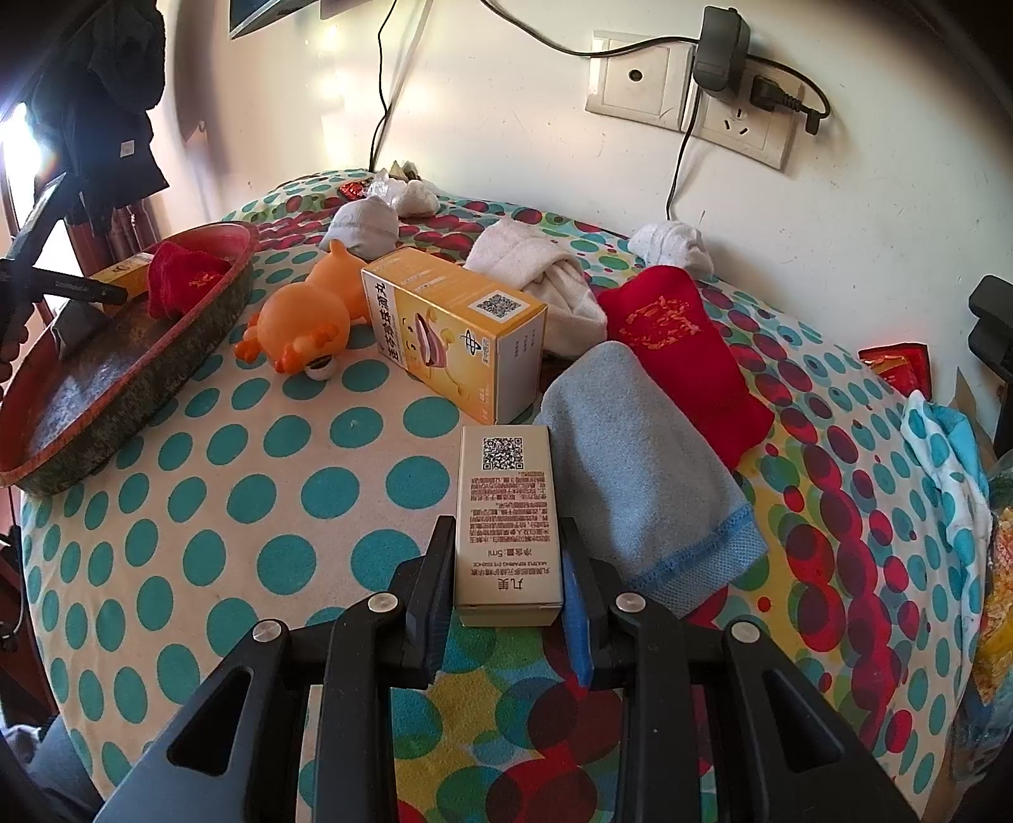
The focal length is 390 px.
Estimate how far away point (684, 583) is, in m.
0.104
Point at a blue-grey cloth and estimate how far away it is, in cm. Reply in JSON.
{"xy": [656, 507], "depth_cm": 11.1}
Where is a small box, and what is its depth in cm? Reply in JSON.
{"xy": [508, 573], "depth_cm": 9.8}
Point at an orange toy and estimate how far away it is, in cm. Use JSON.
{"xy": [304, 324], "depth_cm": 15.6}
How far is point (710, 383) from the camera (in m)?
0.145
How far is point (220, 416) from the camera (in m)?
0.164
